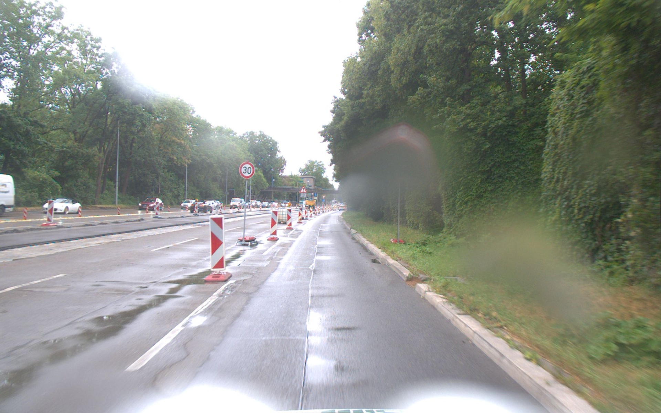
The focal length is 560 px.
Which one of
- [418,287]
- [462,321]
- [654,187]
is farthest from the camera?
[418,287]

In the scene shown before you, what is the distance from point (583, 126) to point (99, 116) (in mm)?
57440

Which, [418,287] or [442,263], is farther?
[442,263]

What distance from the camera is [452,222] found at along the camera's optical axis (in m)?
21.4

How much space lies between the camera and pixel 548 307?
724 cm

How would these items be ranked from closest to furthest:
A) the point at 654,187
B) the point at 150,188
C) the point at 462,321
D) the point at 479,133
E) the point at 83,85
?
the point at 462,321 → the point at 654,187 → the point at 479,133 → the point at 83,85 → the point at 150,188

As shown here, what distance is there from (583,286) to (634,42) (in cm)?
312

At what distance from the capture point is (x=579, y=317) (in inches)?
233

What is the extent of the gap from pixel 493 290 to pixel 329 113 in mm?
37412

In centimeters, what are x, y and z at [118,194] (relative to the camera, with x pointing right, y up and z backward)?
(-2471, 89, -6307)

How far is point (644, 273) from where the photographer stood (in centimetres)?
891

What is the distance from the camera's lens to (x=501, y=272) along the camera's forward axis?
1018 cm

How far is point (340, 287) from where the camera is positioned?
34.4 ft

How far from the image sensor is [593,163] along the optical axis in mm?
11311

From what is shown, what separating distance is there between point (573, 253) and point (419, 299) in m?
4.58

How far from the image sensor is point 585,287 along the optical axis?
900 centimetres

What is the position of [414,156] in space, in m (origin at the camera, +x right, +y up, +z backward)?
(4.29, 2.46, -30.40)

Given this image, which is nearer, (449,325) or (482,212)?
(449,325)

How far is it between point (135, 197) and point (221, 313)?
70.3 metres

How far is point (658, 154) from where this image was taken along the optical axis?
719 centimetres

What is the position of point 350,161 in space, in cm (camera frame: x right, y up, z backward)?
(123, 322, -4482)

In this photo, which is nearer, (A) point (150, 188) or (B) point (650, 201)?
(B) point (650, 201)

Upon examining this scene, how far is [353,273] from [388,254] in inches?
144
